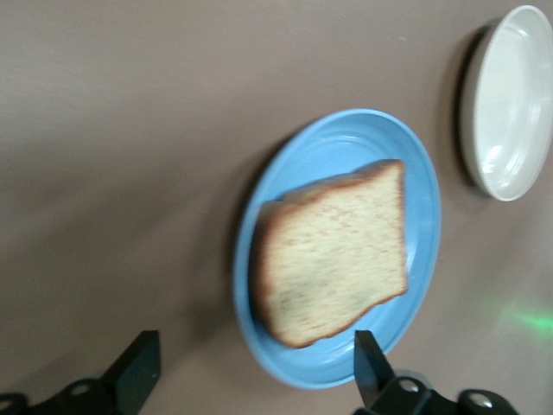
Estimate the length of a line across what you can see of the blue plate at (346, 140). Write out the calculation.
True size ~ 19.7 cm
Edges: (295, 385), (378, 112)
Size in pixels = sqrt((378 - 295)**2 + (385 - 112)**2) = 285 px
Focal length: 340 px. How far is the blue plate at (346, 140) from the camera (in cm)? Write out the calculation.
Depth = focal length * true size / size in pixels = 340 * 19.7 / 285 = 23.5 cm
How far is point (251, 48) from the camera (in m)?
0.197
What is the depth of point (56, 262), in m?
0.155
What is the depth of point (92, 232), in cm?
16.2
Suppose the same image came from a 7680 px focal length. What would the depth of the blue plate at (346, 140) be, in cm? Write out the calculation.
Depth = focal length * true size / size in pixels = 7680 * 19.7 / 285 = 530.9 cm
